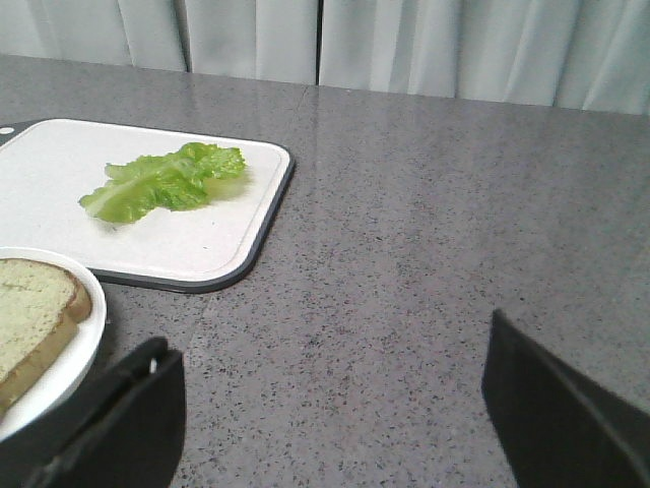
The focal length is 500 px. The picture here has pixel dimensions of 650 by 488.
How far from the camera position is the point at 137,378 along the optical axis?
9.3 centimetres

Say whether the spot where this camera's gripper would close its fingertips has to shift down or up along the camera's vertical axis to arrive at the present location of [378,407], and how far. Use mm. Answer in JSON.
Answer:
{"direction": "down", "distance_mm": 75}

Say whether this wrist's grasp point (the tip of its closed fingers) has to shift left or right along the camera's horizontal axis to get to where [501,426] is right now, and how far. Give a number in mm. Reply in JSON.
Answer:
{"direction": "right", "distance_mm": 35}

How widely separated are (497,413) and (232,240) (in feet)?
1.102

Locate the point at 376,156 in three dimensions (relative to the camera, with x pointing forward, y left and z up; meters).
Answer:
(0.569, -0.062, 0.087)

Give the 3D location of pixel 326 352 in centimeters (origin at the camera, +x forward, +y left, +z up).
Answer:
(33.9, -0.3, -8.1)

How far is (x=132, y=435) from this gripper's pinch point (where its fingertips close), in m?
0.046

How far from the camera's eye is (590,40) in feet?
2.167

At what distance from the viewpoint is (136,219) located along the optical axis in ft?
1.450

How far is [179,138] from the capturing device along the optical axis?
22.48 inches

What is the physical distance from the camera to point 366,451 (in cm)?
28.5

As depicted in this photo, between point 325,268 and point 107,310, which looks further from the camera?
point 325,268

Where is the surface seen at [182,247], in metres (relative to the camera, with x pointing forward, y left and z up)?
(0.413, 0.115, -0.013)

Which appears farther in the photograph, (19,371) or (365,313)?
(365,313)

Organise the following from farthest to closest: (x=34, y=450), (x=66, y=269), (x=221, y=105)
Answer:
(x=221, y=105) > (x=66, y=269) > (x=34, y=450)

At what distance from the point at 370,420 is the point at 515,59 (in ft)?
1.853

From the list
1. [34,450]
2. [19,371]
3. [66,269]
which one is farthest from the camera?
[66,269]

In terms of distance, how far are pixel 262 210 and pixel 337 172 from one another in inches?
4.46

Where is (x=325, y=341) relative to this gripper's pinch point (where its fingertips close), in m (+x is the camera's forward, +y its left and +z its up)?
(0.231, 0.000, -0.044)

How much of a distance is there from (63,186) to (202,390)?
0.282 m

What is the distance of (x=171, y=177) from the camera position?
1.534 ft

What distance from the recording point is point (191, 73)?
2.456ft

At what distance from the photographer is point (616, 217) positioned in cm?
48.8

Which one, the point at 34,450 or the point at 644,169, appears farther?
the point at 644,169

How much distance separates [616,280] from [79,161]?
1.691 ft

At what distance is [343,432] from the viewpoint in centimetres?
29.3

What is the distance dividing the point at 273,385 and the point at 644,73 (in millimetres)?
650
